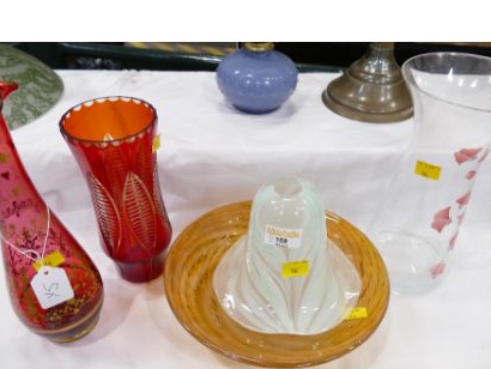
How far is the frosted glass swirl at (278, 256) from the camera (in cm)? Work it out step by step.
Edges: (290, 179), (290, 334)
Real size ≈ 21.0 cm
Size in the image = 334 - 179 = 155 px
Focal length ≈ 460 px
Distance from the camera = focal length · real size / size in the image = 460 · 21.0 / 155 = 62.3 cm
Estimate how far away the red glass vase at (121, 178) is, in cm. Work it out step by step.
Edges: (93, 99), (157, 277)
Real size ≈ 26.5 cm
Size in the image = √((157 - 93)² + (277 - 99)²) = 189 px
Distance from the camera = focal length · real size / size in the image = 460 · 26.5 / 189 = 64.5 cm
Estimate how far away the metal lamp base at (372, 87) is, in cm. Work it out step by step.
Edges: (321, 97), (411, 97)
Real size ≈ 16.2 cm
Size in the image = 411 - 321 = 90 px
Distance from the camera = focal length · real size / size in the image = 460 · 16.2 / 90 = 82.8 cm
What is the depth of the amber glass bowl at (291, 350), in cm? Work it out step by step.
Edges: (163, 284), (388, 284)
Real size ≈ 31.4 cm
Size in the image = 388 - 163 = 225 px
Distance from the camera = focal length · real size / size in the image = 460 · 31.4 / 225 = 64.2 cm
